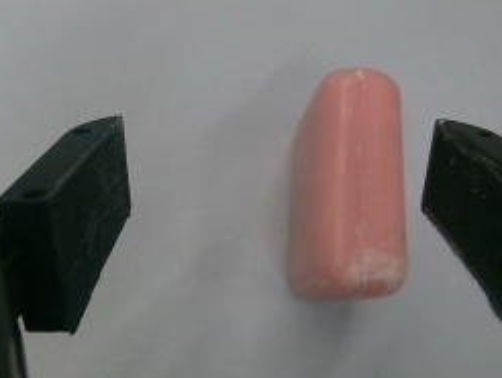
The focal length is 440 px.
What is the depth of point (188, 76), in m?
0.206
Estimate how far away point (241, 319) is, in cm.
17.2
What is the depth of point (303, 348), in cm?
17.1
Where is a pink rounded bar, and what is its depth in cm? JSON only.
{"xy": [347, 191], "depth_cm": 13.8}
